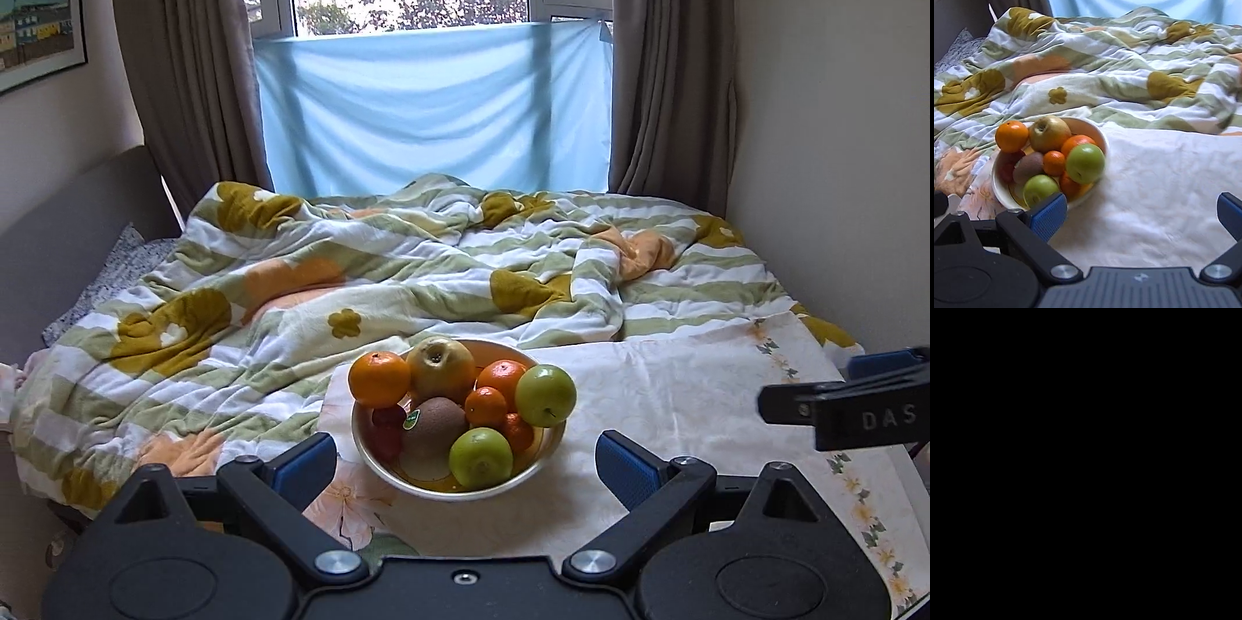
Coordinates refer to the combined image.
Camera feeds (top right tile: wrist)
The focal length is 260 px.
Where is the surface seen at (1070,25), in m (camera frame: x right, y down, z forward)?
(-0.110, -0.626, 1.178)

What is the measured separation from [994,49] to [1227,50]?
3.284 ft

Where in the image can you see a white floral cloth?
(1189, 171)

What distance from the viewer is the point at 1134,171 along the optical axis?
390mm

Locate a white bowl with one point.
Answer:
(998, 188)

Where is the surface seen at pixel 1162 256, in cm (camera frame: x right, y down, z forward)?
(8.7, 12.7, 29.5)

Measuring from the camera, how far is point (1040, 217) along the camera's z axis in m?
0.11

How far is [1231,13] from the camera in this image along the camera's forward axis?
1165 mm

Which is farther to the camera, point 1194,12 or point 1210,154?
point 1194,12

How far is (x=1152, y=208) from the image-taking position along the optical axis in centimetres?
34.4

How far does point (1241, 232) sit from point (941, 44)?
155.6cm

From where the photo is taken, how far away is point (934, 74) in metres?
1.10

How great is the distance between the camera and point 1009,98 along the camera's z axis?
973 mm

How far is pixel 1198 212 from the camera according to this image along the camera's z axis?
1.049 ft

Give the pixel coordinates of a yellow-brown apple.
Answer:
(1049, 133)

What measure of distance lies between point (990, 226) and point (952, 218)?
0.02 meters

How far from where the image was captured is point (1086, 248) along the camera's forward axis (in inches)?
12.94

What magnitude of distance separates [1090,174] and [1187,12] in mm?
1361

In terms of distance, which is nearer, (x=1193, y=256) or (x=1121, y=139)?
(x=1193, y=256)

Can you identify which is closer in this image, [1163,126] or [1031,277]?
[1031,277]
